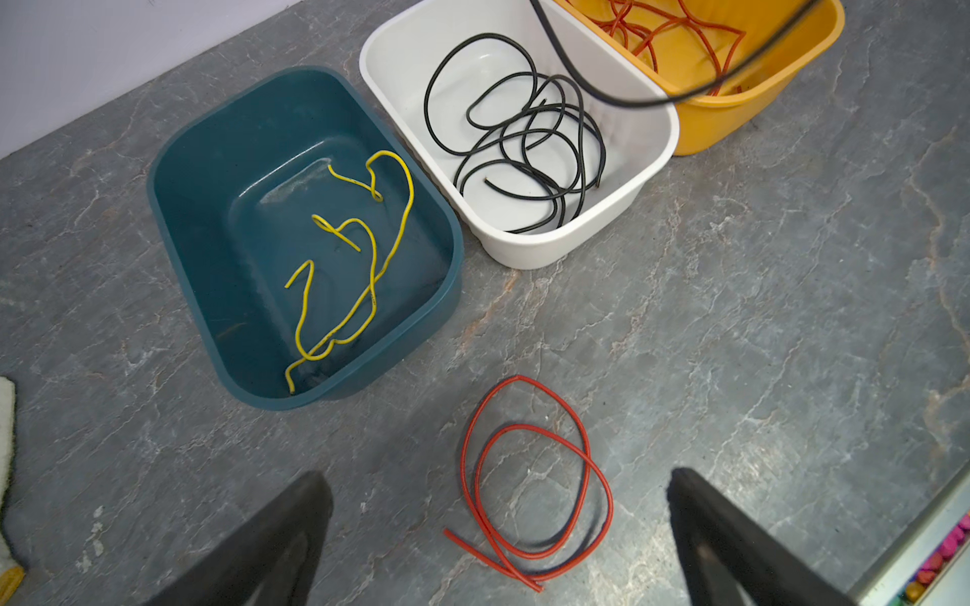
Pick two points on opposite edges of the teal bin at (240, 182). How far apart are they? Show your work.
True span ≈ 16.6 cm
Edges: (191, 310), (419, 166)
Apparent span = √((419 − 191)² + (310 − 166)²) = 270 px
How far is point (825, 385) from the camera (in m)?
0.228
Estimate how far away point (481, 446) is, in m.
0.233
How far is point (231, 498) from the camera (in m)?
0.235
